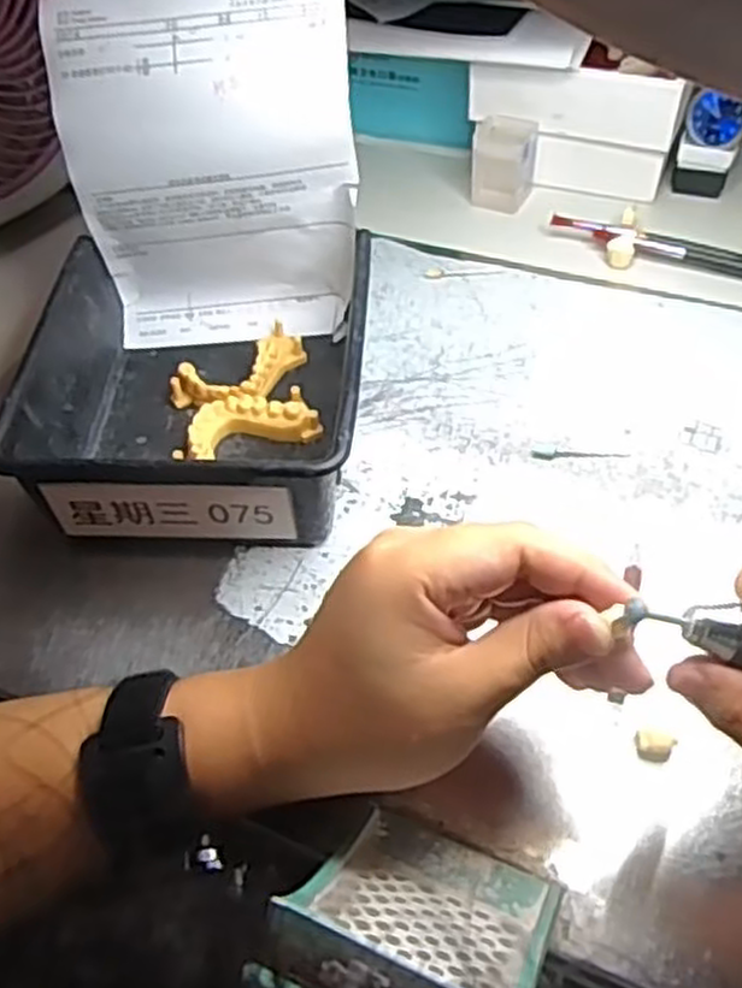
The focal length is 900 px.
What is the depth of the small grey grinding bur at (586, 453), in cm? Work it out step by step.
Endpoints: (529, 455), (627, 453)
Real span ≈ 4.9 cm
Apparent span = √((627 − 529)² + (455 − 453)²) = 98 px
Distance from the camera = focal length × real span ÷ apparent span = 900 × 4.9 ÷ 98 = 45.0 cm
